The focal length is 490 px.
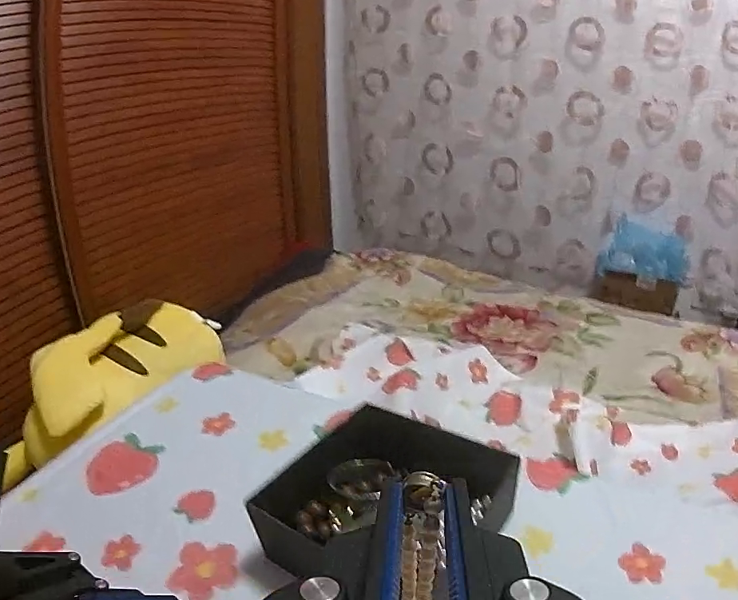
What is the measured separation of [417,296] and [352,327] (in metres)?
0.287

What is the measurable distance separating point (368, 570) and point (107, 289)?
3.419 feet

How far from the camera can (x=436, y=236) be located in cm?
232.8

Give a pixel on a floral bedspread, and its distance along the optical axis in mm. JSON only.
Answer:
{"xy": [506, 323], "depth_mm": 1241}

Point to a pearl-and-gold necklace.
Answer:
[413,582]

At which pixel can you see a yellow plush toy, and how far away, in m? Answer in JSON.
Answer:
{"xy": [98, 371], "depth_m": 0.702}

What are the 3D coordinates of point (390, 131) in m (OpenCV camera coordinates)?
(0.089, -0.807, 2.253)

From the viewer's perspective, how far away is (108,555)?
301mm

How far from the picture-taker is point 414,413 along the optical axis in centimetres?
78.0

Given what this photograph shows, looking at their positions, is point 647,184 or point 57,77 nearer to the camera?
point 57,77

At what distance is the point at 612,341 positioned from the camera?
44.19 inches

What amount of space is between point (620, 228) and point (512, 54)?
87.3cm

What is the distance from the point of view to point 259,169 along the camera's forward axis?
132.1cm

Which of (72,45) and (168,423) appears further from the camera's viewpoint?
(72,45)

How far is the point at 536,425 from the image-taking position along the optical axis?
79.9cm

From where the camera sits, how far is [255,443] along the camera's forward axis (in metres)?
0.420

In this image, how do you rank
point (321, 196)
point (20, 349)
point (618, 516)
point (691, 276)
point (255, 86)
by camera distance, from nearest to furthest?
1. point (618, 516)
2. point (20, 349)
3. point (255, 86)
4. point (691, 276)
5. point (321, 196)

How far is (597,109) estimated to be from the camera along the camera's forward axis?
1.757m

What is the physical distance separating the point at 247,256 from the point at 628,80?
5.211ft

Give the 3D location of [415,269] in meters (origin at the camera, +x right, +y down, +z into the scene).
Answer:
(0.142, -0.094, 1.509)
